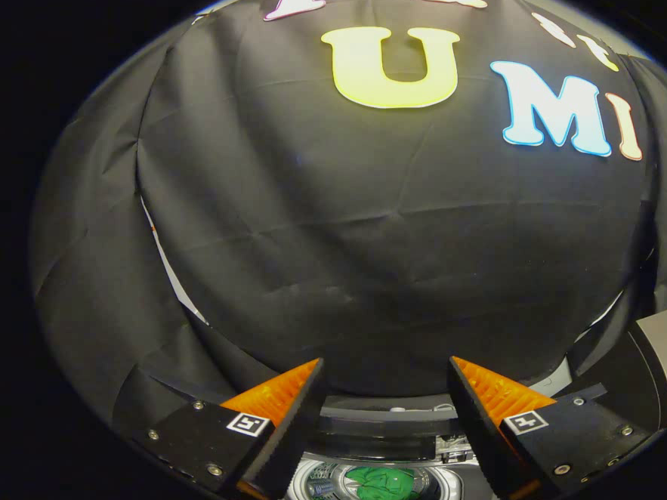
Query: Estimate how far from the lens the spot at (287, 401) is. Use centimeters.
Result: 10.0 centimeters
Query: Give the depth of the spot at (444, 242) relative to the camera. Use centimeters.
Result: 56.2 centimeters
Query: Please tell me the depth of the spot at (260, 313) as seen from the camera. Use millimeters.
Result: 645 millimeters
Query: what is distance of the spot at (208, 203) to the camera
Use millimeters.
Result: 503 millimeters
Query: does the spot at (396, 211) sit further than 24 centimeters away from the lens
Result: yes
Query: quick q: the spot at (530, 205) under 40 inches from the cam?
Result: yes
